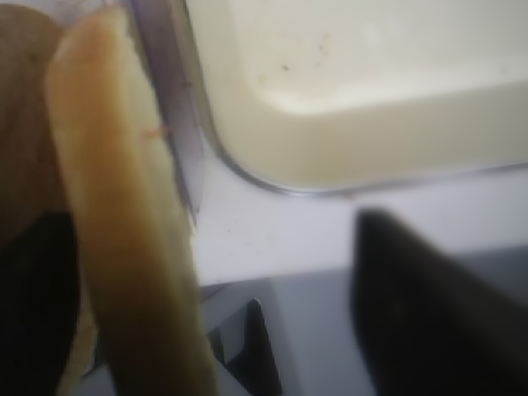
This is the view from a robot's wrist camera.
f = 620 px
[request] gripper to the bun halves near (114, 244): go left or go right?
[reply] Left.
